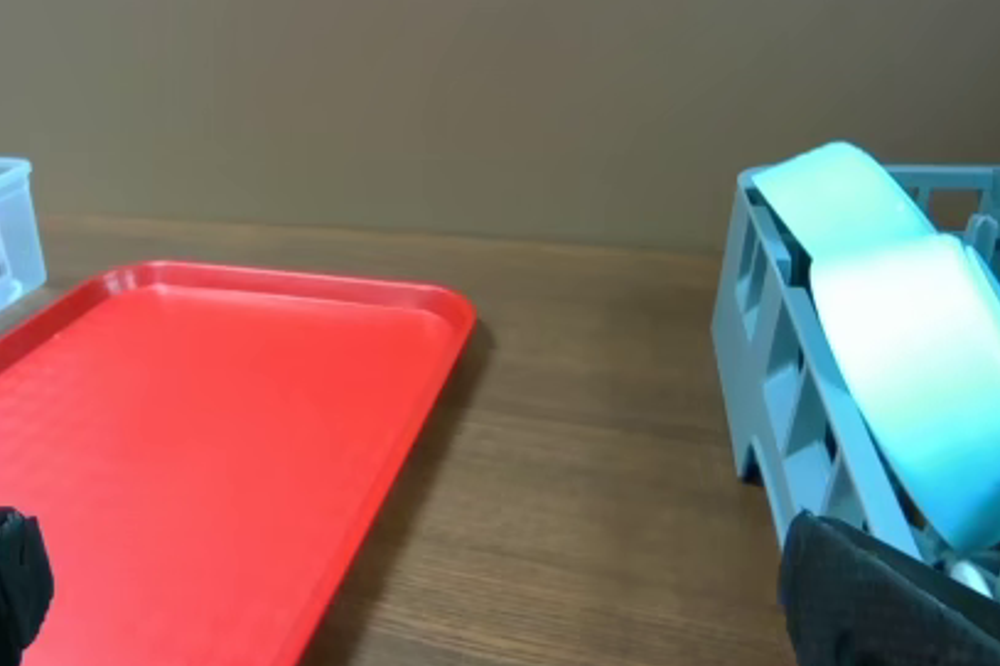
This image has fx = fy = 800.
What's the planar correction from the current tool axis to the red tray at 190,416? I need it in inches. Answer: Left by 5.1 in; down by 7.8 in.
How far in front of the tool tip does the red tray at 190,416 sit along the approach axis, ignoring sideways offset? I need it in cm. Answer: 30.1 cm.
